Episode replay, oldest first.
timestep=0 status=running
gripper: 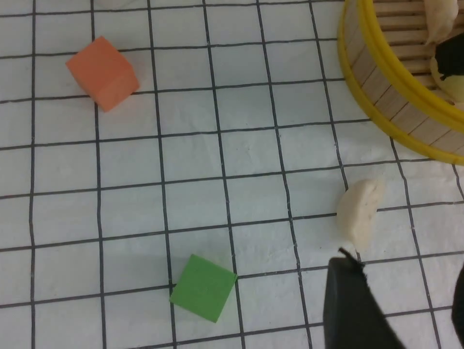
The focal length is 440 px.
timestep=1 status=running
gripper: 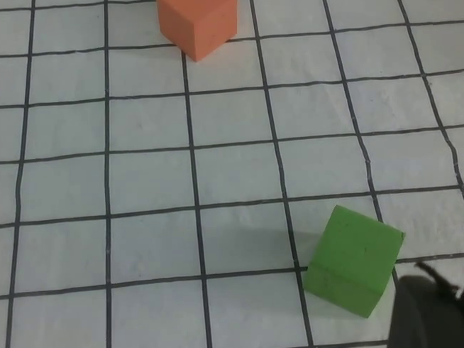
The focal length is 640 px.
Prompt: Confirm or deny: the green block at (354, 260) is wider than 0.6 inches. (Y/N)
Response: Y

